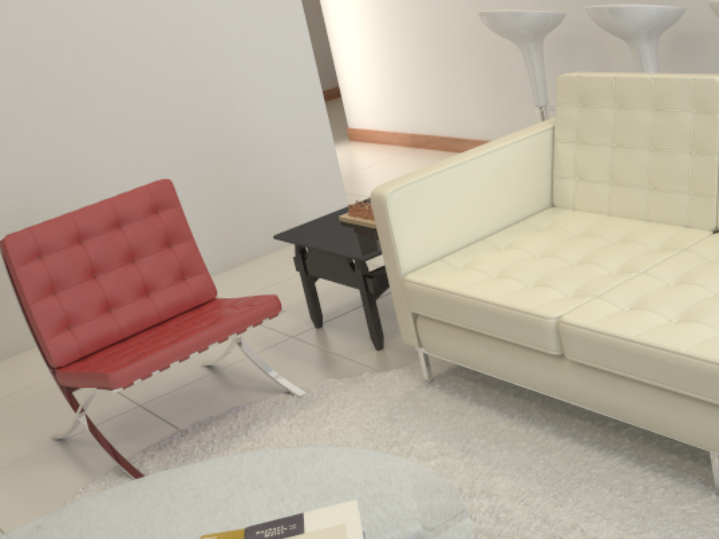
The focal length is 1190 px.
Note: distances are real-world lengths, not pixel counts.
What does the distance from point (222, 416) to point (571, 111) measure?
169 cm

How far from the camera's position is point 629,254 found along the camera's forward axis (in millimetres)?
3771

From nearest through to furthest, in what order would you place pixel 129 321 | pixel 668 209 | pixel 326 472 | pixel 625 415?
pixel 326 472 → pixel 625 415 → pixel 668 209 → pixel 129 321

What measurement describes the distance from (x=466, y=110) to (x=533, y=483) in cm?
412

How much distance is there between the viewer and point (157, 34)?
18.8 ft

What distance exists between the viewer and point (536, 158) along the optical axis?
14.3ft

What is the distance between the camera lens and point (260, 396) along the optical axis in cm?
452

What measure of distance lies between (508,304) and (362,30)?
15.2 ft

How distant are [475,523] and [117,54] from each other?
10.6 feet

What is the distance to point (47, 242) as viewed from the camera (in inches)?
171

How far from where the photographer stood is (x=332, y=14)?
8.13m

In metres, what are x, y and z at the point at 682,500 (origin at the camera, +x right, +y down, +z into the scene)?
(0.86, 0.62, 3.20)

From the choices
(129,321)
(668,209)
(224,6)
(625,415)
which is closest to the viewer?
(625,415)

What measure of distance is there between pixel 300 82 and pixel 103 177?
1.17 metres

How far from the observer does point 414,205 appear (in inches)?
161

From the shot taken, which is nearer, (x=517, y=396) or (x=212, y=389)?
(x=517, y=396)

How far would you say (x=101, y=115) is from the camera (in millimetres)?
5646

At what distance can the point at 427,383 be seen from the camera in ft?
14.0

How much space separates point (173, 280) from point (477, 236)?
119cm

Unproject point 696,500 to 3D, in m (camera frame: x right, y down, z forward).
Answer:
(0.89, 0.61, 3.17)

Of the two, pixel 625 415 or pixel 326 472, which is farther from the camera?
pixel 625 415

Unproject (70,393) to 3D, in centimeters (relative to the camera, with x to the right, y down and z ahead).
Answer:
(-103, 44, 434)

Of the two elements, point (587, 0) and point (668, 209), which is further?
point (587, 0)
